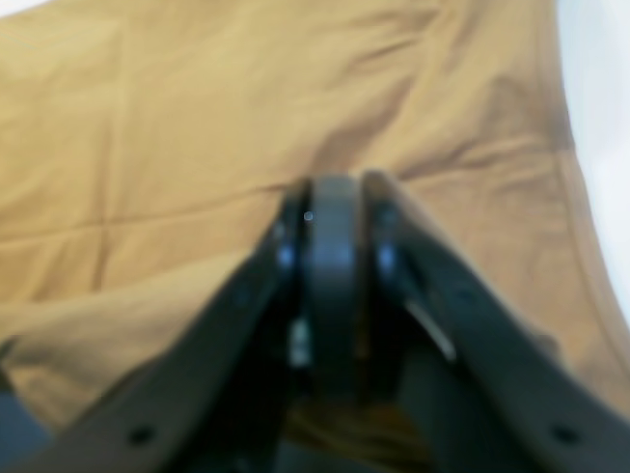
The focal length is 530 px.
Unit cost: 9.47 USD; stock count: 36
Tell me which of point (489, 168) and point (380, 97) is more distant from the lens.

Point (380, 97).

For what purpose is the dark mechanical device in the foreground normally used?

Grasping and holding objects

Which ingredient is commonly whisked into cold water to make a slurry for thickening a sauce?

Cornstarch

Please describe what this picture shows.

The picture shows a blurred, dark robotic gripper in front of a creased tan cloth, with a white surface visible at the edges.

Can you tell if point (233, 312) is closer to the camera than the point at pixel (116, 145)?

Yes.

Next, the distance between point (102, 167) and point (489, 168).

~22.0 cm.

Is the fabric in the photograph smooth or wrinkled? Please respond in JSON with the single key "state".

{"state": "wrinkled"}

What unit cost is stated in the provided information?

The stated unit cost is 9.47 USD.

